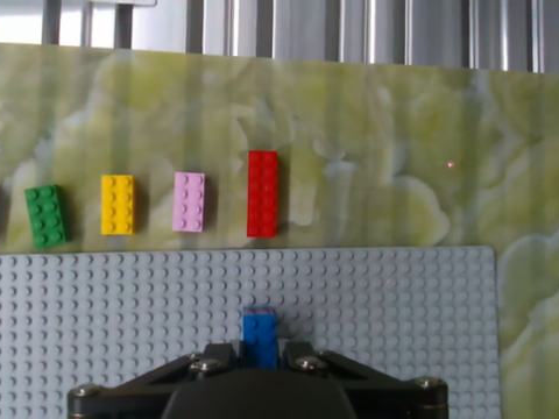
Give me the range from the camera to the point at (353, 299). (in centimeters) Looks like 29.0 cm.
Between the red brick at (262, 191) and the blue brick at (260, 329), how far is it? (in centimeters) I'd say 7.3 cm.
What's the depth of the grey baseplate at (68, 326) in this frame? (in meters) Roughly 0.279 m from the viewpoint.
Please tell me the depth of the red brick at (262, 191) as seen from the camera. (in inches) Somewhere near 11.1 in.
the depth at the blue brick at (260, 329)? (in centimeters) 25.7 cm, roughly.
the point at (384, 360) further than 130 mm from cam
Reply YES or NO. YES
